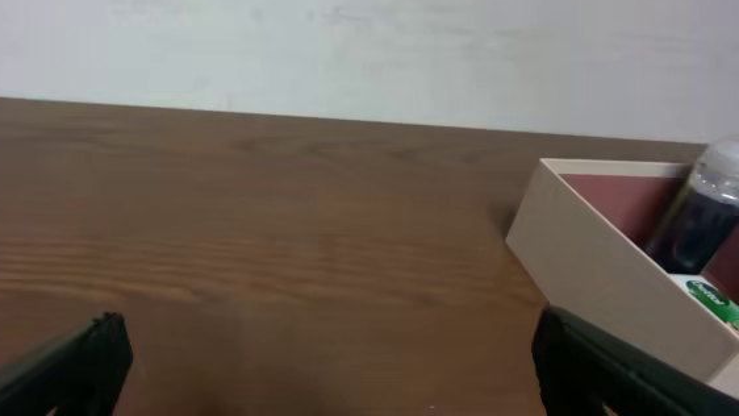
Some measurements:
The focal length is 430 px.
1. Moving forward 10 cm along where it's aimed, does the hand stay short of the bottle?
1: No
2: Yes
2: Yes
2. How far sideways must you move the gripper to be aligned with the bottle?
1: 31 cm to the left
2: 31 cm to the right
2: 31 cm to the right
